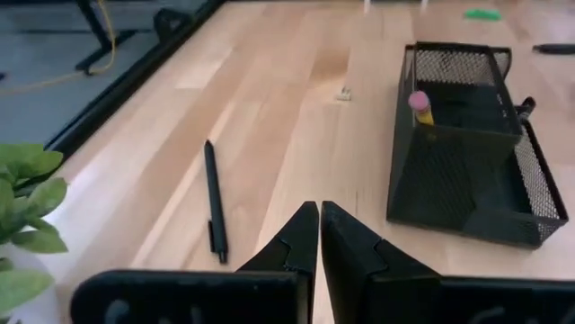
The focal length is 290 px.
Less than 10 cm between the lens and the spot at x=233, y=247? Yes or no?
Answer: No
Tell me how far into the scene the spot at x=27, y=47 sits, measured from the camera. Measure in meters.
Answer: 3.036 m
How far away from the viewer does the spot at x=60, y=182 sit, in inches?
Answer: 6.4 in
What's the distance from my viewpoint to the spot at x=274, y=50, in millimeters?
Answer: 464 mm
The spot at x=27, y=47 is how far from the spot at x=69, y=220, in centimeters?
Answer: 399.2 cm
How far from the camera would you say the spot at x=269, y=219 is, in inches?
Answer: 9.8 in
